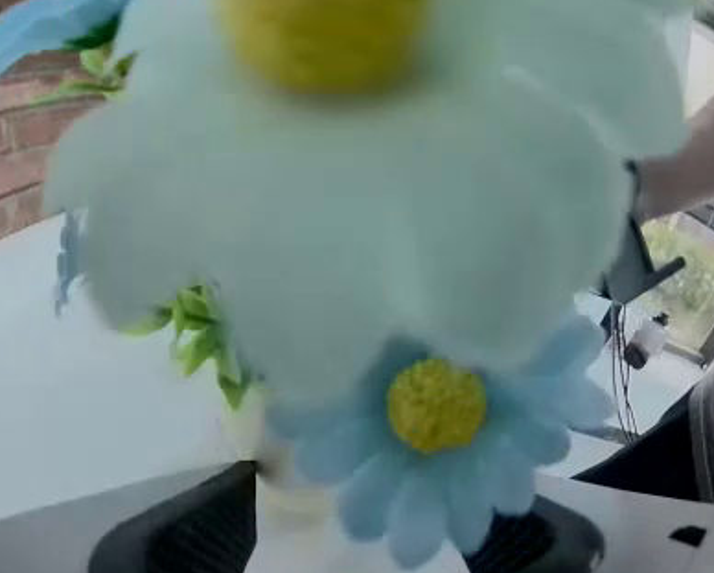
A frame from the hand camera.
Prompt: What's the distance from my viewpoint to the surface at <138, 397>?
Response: 15.1 centimetres

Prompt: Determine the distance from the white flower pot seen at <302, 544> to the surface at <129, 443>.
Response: 11.8 centimetres

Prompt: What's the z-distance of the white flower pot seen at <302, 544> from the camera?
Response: 9.4 centimetres

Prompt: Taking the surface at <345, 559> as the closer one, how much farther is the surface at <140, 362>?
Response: 8.8 centimetres

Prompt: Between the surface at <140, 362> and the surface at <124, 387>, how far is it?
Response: 2.7 centimetres

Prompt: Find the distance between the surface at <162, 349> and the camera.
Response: 19.4 centimetres

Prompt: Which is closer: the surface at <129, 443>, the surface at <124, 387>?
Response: The surface at <129, 443>

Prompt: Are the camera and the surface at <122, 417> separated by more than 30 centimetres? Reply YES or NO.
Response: NO

